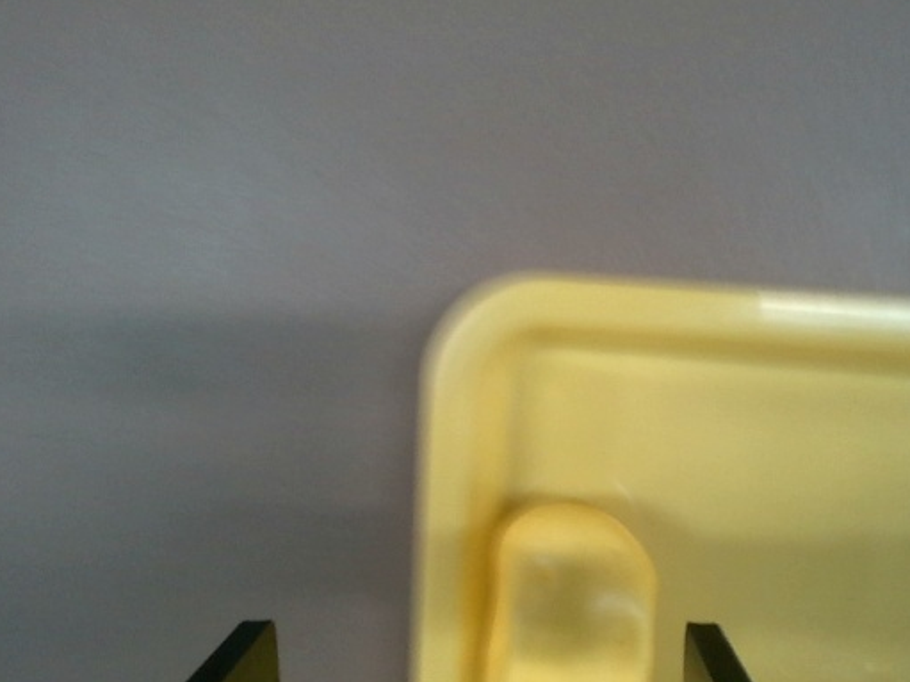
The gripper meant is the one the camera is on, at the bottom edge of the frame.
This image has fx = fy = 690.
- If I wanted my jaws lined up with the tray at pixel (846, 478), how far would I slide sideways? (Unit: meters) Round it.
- right by 0.12 meters
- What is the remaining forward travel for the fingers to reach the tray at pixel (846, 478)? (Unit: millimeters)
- approximately 84 millimeters
